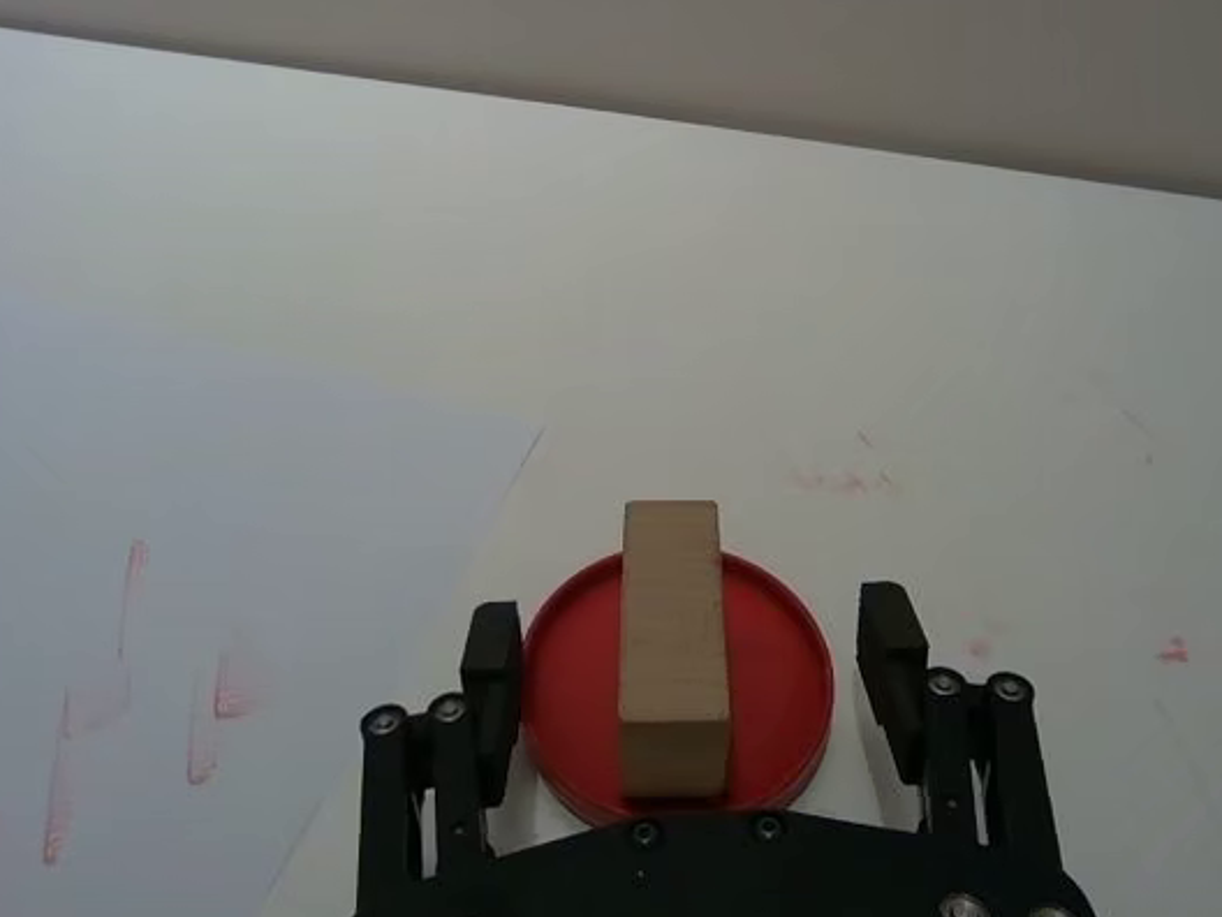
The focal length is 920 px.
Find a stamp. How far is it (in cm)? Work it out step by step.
Location: (670, 633)
Endpoints: (674, 501), (674, 797)
Apparent span = 797 − 501 = 296 px
Actual span ≈ 5.3 cm
Depth = focal length × actual span / apparent span = 920 × 5.3 / 296 = 16.5 cm
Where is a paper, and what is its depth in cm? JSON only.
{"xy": [163, 505], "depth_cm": 22.3}
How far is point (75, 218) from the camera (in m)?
0.318
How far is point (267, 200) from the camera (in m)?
0.331
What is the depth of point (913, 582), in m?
0.213
